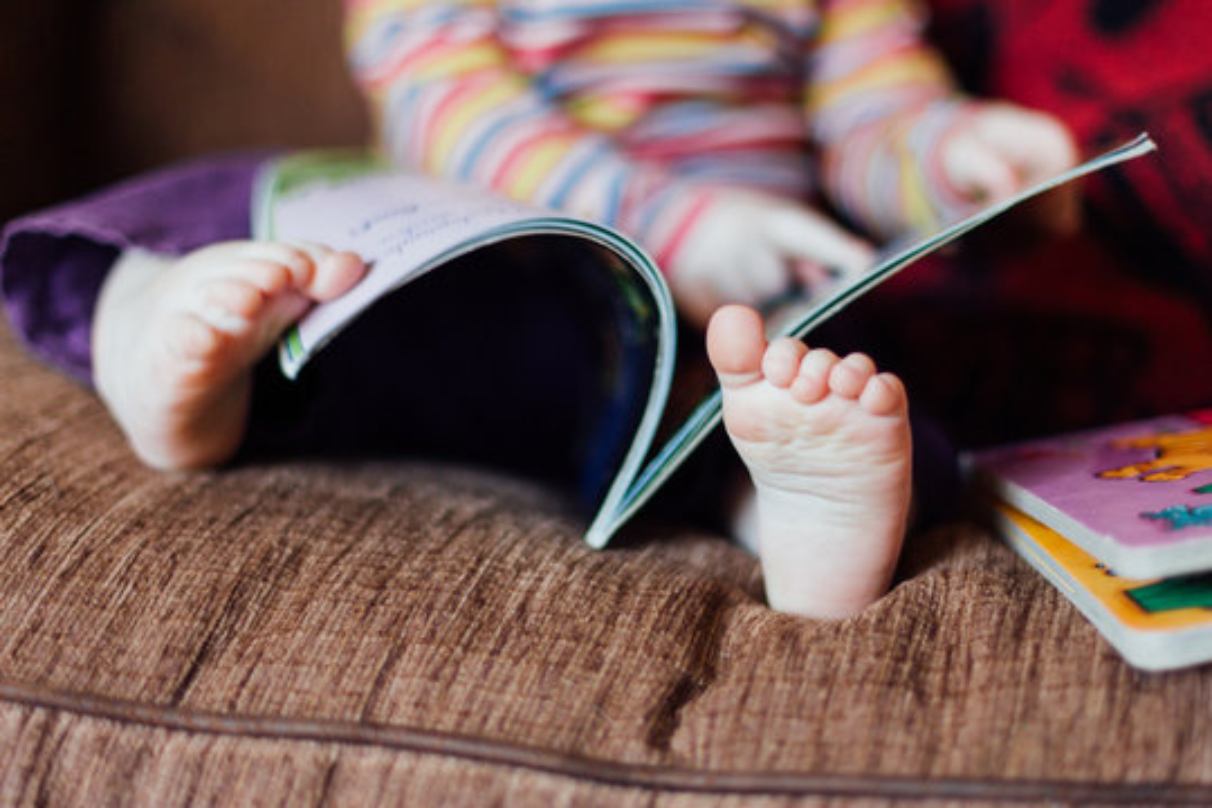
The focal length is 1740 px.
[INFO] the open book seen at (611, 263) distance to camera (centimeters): 67.8
